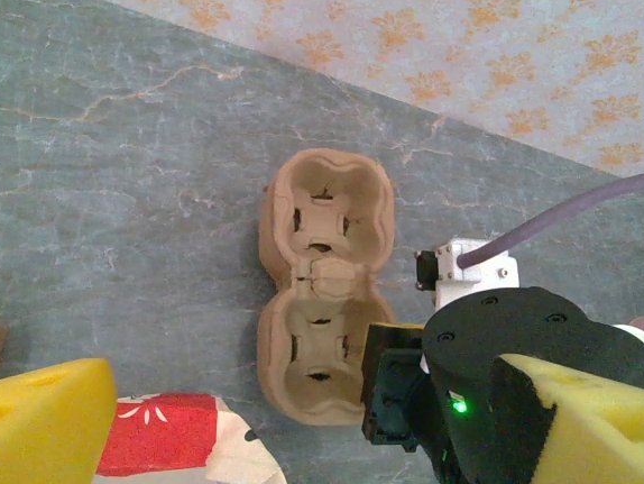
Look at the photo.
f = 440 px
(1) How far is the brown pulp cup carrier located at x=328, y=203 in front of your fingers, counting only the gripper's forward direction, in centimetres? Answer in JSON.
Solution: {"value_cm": 30.1}
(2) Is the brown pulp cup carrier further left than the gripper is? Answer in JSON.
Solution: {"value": false}
